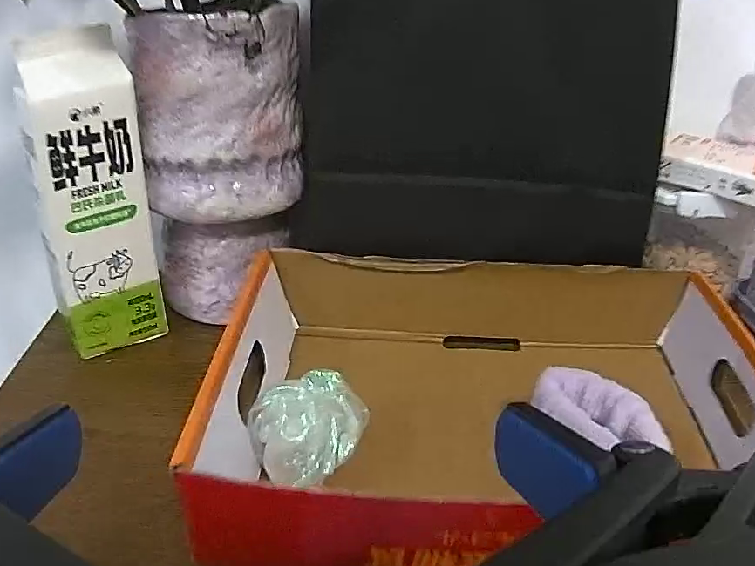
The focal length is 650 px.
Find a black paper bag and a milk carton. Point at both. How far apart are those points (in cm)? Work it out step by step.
Black paper bag: at (488, 59), depth ≈ 40.7 cm
Milk carton: at (76, 98), depth ≈ 40.0 cm
Gap across the image ≈ 27.2 cm
Depth gap = 40.7 − 40.0 = 0.7 cm
Straight-line distance = √(gap across the image² + depth gap²) = √(27.2² + 0.7²) = 27.2 cm
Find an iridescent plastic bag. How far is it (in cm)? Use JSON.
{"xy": [303, 424], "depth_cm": 33.3}
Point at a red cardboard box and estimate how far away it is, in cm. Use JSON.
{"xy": [434, 346], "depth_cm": 47.6}
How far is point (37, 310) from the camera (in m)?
0.673
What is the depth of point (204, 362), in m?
0.471
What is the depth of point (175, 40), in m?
0.407
